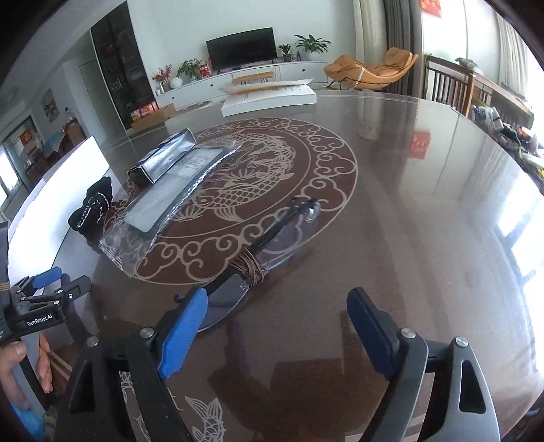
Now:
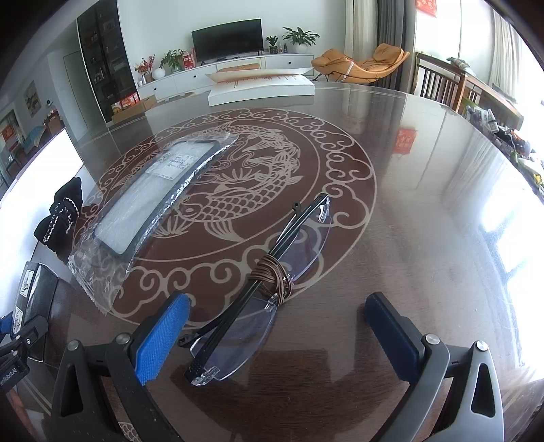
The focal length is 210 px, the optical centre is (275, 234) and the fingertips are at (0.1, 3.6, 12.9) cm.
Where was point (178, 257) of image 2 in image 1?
[192, 234]
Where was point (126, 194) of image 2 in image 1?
[151, 189]
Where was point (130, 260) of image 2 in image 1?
[154, 237]
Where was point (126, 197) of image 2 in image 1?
[152, 191]
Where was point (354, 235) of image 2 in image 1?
[330, 216]
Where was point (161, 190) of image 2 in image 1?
[179, 185]
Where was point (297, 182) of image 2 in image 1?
[289, 177]
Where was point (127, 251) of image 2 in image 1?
[151, 230]
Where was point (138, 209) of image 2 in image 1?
[161, 200]
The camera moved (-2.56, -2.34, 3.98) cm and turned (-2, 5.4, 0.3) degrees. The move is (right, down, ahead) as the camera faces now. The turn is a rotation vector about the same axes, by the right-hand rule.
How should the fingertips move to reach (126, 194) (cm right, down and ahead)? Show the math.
Same point in image 1: (151, 189)
Lens distortion: significant, but it mostly cancels in the depth
With the camera's turn undone = (151, 189) rotated by (2, -5.4, -0.3) degrees = (121, 179)
Shift in y = 179 − 194 = -15 px
Pixels from centre = 179 − 234 = -55 px
Depth = (focal length × move down − pixels from centre × move ahead) / shift = (210 × (-2.34) − (-55) × 3.98) / (-15) = (-491.4 − (-218.9)) / (-15) = -272.5 / (-15) = 18.2 cm
Right of the camera ≈ -16.1 cm
Down from the camera ≈ -4.2 cm
Offset = (right, down, depth) − fingertips = (-16.1, -4.2, 18.2) − (0.1, 3.6, 12.9) = (-16.2, -7.8, 5.3) cm
Is that point where the fingertips would close? no
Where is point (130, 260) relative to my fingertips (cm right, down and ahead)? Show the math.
Same point in image 1: (154, 237)
Lens distortion: too large to triangulate
Estimated depth ≈ 13.5 cm
Right of the camera ≈ -11.3 cm
Down from the camera ≈ 2.0 cm
Offset = (right, down, depth) − fingertips = (-11.3, 2.0, 13.5) − (0.1, 3.6, 12.9) = (-11.4, -1.6, 0.6) cm
Is that point where the fingertips would close? no
